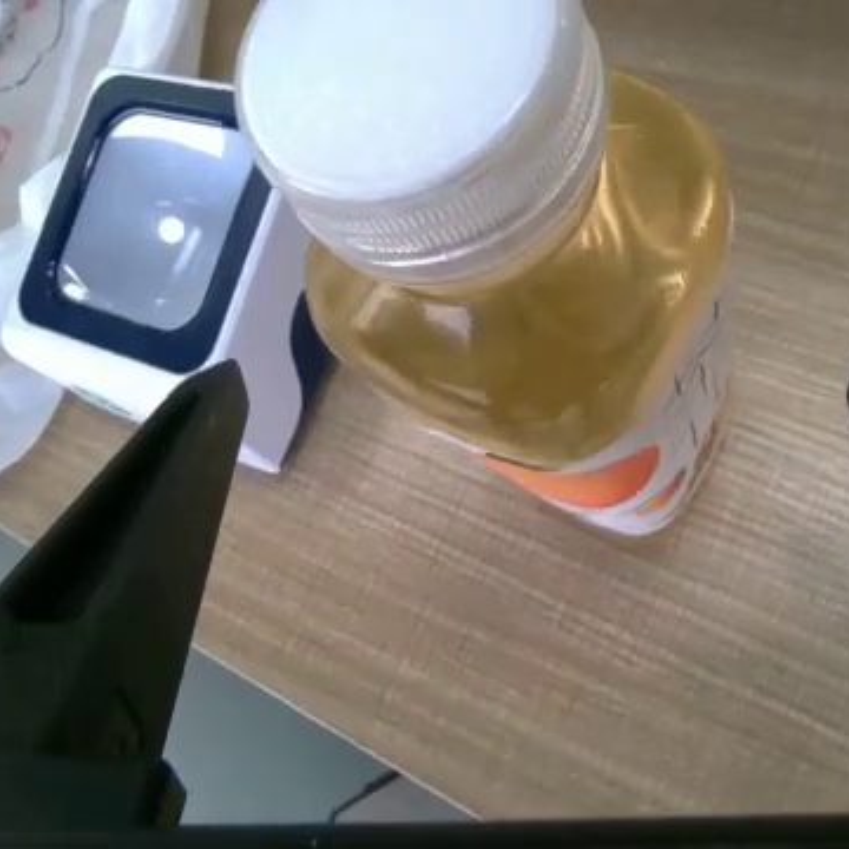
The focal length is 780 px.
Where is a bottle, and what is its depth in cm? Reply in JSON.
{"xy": [498, 178], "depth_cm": 7.3}
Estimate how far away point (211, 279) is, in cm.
23.0
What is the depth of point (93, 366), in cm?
24.3
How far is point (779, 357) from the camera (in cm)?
23.9
